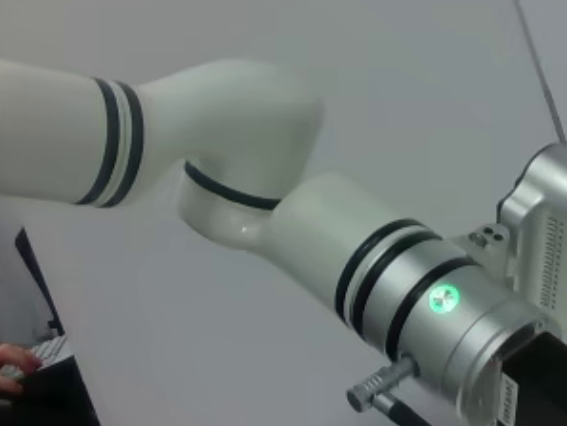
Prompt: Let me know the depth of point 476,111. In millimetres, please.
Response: about 878mm

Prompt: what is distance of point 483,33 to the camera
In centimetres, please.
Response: about 87.3cm

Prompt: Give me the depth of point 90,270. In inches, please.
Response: about 33.2in

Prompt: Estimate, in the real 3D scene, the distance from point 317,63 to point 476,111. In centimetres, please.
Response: about 12.7cm

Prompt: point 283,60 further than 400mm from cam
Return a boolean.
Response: true

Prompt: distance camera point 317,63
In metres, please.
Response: about 0.866m

